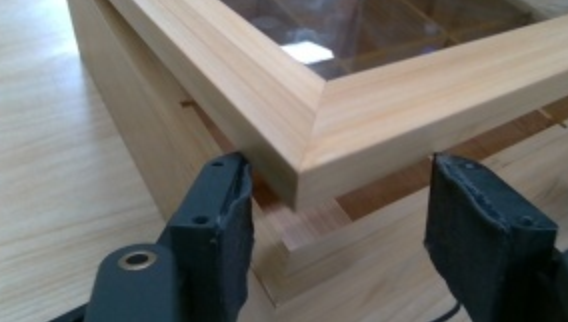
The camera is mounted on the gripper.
Is the surface at (407, 127) in front of the surface at (45, 267), as seen from the camera? (yes/no)
yes

From this vantage point, how far off is the surface at (227, 21) (cm)? Use a full sentence.
The surface at (227, 21) sits 12.7 cm from the camera.

How far into the scene is the surface at (25, 13), counting from the camera (cm)? Use a full sentence.
The distance from the camera to the surface at (25, 13) is 30.7 cm.

The surface at (131, 221) is how far from the camera (cm)? Use a full sentence.
The range from the camera to the surface at (131, 221) is 20.7 cm.

How far is the surface at (73, 131) from where the picture was taken (cm)? Use a full sentence.
The range from the camera to the surface at (73, 131) is 23.9 cm.

What's the range from the camera to the surface at (483, 191) (cm)? Use a full sentence.
The range from the camera to the surface at (483, 191) is 7.9 cm.

